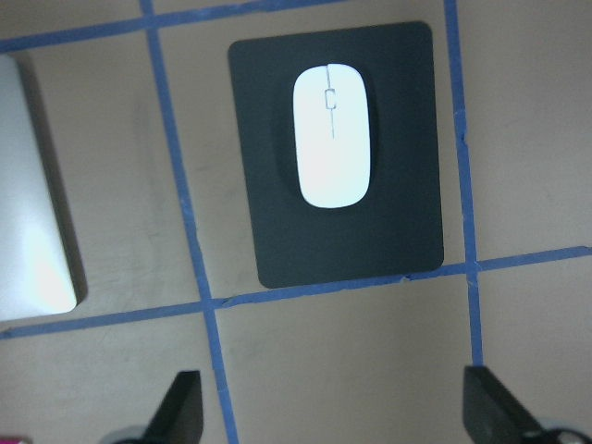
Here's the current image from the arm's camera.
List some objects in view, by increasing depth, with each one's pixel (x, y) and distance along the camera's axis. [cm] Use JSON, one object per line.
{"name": "white computer mouse", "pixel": [330, 106], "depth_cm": 33.9}
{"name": "silver laptop", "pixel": [36, 279], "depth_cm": 36.2}
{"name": "black mouse pad", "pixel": [396, 228], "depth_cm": 36.9}

